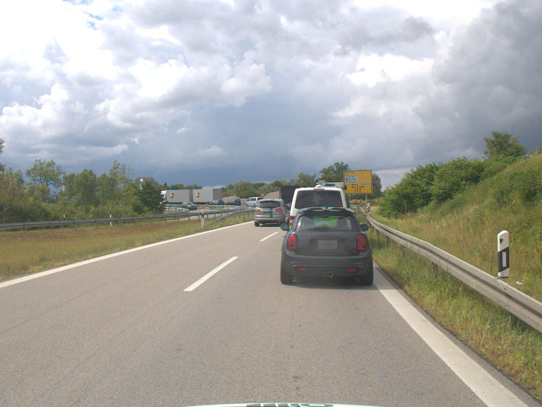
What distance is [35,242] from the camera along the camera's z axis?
123 ft

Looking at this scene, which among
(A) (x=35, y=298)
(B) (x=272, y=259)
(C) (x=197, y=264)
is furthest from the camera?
(B) (x=272, y=259)

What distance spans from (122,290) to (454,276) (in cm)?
621

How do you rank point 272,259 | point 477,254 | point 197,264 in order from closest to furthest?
point 197,264 < point 272,259 < point 477,254

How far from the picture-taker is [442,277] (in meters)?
9.49

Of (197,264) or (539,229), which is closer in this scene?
(197,264)

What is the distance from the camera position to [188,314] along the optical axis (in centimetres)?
742

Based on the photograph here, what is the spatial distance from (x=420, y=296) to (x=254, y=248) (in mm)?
9525

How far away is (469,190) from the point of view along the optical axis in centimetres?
3828

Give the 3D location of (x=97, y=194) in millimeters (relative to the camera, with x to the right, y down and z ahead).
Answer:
(-24757, -1182, 77607)

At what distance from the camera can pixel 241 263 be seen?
13695mm

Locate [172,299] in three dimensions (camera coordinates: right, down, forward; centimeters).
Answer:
(-156, 145, 868)

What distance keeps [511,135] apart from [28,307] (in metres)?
62.4

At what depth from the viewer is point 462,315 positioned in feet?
23.2

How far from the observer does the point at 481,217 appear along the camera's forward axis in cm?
2440

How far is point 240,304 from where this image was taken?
829cm

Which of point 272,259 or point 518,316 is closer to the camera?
point 518,316

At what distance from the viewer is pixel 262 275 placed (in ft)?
38.1

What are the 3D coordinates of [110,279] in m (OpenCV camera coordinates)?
(-3.22, 1.45, 10.95)

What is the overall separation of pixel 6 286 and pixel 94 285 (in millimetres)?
1608

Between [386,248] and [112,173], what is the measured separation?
67.6 m

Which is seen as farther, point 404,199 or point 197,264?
point 404,199

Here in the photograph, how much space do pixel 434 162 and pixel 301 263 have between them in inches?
1935
